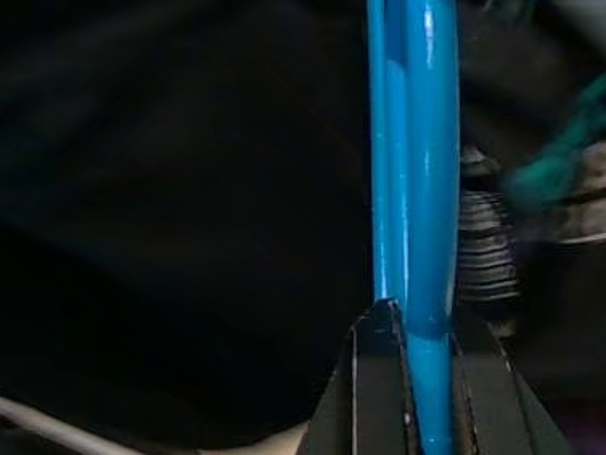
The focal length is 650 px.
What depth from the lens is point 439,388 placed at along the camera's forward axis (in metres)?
0.08

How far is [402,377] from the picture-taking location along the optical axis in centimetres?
8.0

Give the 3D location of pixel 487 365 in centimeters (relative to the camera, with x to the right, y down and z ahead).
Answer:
(2.4, 1.8, 8.4)

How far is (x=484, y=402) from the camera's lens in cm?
7.8

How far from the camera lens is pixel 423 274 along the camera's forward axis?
0.283 feet

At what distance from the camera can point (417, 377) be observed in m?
0.08

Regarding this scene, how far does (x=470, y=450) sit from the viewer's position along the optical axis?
0.07 meters

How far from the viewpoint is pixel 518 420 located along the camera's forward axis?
75mm

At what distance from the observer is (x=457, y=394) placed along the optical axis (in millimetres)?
81

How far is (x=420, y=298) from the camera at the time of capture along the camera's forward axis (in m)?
0.09
